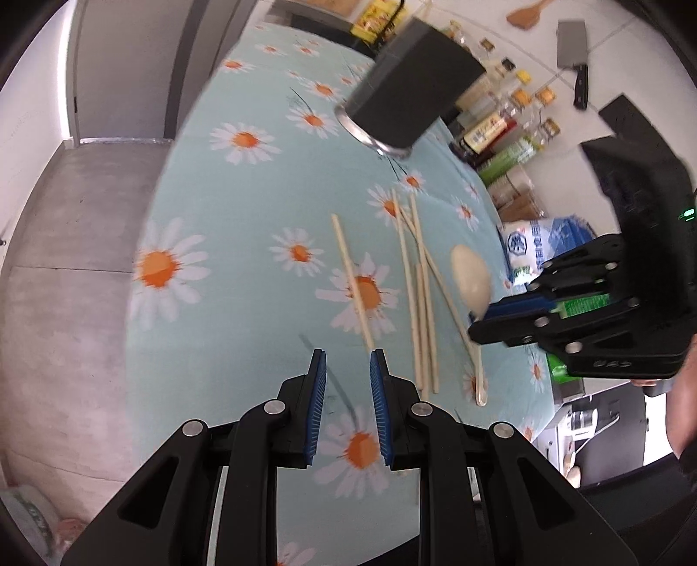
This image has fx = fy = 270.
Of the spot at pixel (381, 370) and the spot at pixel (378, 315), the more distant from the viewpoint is the spot at pixel (378, 315).
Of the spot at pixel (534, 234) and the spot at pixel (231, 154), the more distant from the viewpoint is the spot at pixel (534, 234).
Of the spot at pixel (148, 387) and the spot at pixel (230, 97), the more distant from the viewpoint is the spot at pixel (230, 97).
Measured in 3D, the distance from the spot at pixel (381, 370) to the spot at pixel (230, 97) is 0.286 m.
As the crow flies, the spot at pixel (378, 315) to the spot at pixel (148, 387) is 0.152 m.
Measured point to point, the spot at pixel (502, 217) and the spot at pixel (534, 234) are 0.076 m apart.
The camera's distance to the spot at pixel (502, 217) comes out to 0.403 m.
